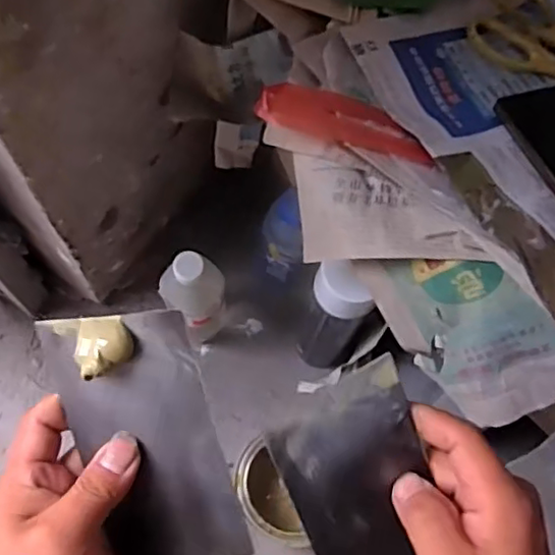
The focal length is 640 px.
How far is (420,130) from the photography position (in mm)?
514

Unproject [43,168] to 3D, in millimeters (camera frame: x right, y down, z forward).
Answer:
(-203, -91, 553)

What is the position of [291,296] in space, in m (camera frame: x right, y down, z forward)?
(0.017, 0.030, 0.864)

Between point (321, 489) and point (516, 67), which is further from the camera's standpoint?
point (516, 67)

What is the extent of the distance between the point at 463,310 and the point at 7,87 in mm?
369

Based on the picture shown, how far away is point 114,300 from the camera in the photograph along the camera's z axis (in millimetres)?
840

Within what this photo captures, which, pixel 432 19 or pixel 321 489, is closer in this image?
pixel 321 489

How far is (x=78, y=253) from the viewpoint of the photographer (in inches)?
27.60

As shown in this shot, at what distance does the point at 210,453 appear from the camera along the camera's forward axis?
0.300 m

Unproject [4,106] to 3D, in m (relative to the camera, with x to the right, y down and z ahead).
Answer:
(-0.199, -0.122, 0.471)

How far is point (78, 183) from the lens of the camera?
617 mm

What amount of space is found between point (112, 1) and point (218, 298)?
315 millimetres

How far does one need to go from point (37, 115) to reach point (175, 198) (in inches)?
13.41

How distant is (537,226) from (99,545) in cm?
37.2

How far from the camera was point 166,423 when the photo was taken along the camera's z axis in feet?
0.991

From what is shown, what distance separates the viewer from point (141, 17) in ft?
1.850

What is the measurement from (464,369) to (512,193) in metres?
0.136

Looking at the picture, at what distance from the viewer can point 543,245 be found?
470 mm

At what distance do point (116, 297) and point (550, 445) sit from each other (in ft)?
1.793

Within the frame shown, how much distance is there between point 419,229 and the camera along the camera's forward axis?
49.2cm
